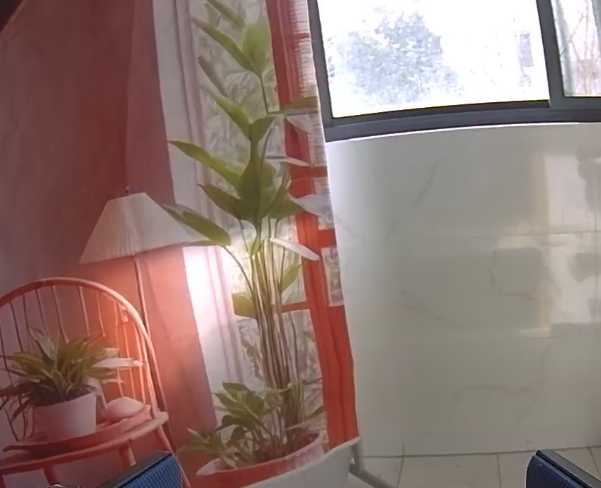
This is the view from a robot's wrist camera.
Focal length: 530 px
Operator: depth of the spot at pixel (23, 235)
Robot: 0.942m
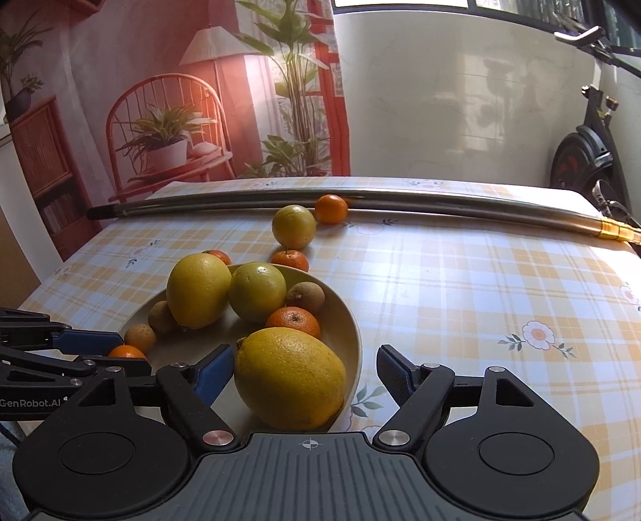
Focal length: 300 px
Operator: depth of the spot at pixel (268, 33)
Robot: 0.773m
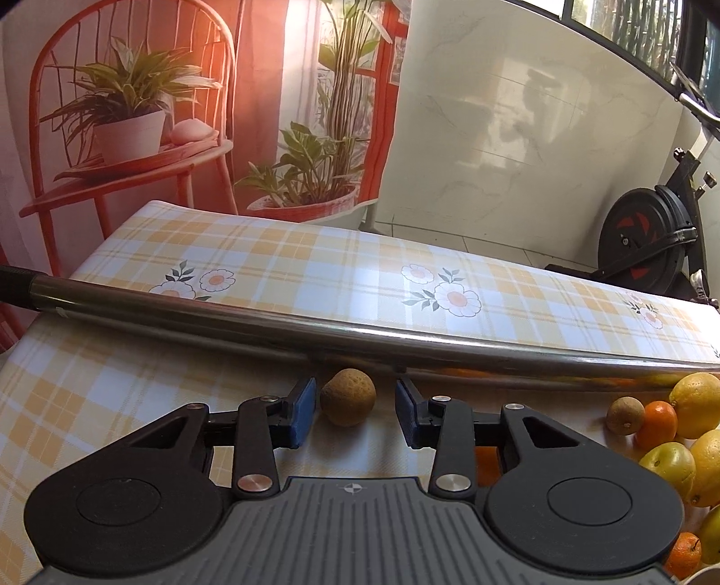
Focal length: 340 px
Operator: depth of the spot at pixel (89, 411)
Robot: 0.137m
